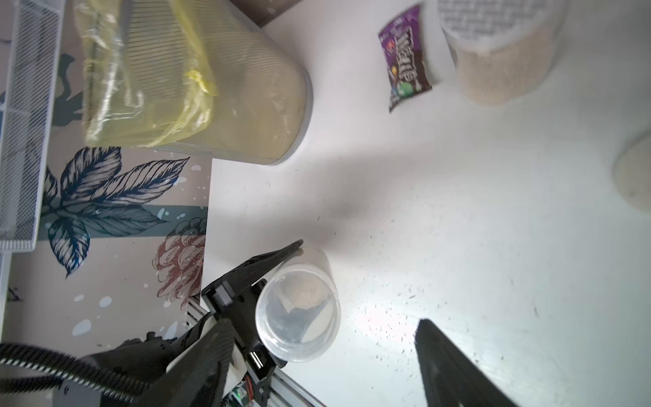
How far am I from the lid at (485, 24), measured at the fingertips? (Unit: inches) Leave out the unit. 8.6
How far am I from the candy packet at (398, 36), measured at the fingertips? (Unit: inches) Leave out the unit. 14.2
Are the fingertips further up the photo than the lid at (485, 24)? no
